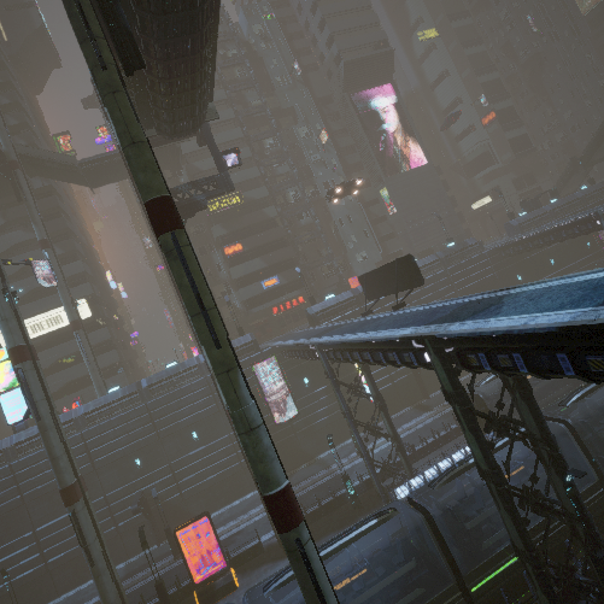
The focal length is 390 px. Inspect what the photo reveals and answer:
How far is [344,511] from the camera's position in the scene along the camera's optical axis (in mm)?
28401

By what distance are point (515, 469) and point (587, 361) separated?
11.0 m

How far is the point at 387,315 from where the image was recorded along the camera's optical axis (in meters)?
23.5

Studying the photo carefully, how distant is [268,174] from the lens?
55458 millimetres

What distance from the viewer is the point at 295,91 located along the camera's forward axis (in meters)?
58.4

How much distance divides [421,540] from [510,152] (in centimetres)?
7565

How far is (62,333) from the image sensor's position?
46.0 m

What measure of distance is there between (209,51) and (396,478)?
29.0m

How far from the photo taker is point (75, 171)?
1636 inches

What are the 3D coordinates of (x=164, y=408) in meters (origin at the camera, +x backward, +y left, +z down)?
(-36.35, 13.18, 10.05)

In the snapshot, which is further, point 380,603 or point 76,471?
point 76,471

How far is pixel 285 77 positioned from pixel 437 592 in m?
63.2

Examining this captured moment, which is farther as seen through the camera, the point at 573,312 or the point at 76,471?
the point at 76,471

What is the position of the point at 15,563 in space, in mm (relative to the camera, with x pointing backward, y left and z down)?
(-31771, 24147, 21902)

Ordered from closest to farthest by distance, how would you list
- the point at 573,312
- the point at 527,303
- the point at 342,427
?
the point at 573,312 → the point at 527,303 → the point at 342,427

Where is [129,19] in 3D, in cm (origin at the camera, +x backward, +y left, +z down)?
(-1600, 762, -1243)

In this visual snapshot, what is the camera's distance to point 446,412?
37.9 meters

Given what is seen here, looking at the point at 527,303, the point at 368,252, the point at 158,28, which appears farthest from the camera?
the point at 368,252

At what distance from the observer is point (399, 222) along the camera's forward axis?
196 ft

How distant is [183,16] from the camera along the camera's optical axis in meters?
15.7

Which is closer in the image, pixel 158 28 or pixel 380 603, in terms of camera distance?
pixel 158 28

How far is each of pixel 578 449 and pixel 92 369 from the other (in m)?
38.4

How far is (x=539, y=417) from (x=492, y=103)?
7703cm
